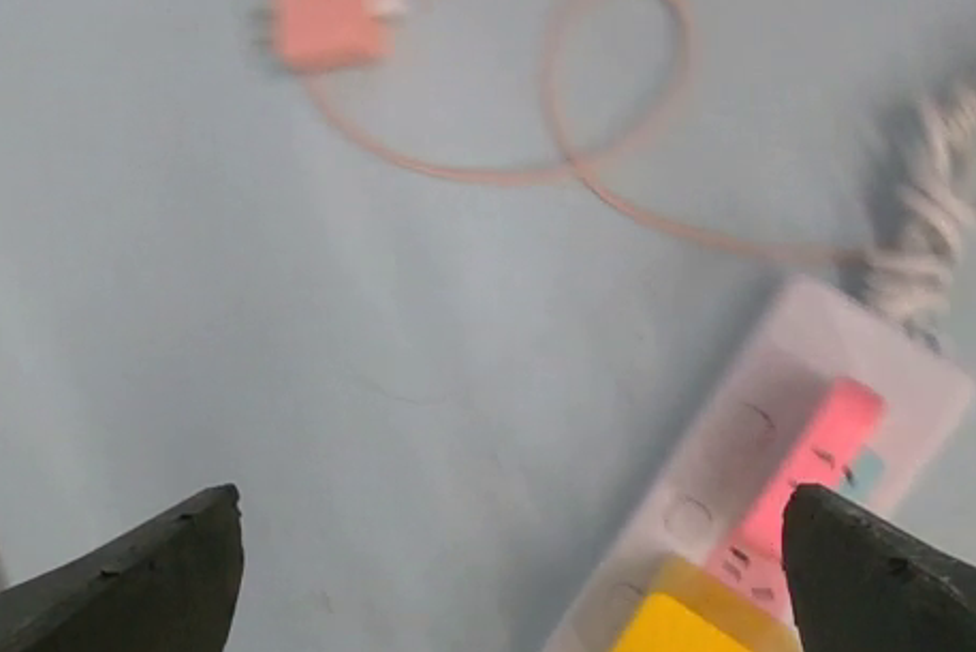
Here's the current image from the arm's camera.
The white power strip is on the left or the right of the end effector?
right

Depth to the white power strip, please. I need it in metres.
around 0.339m

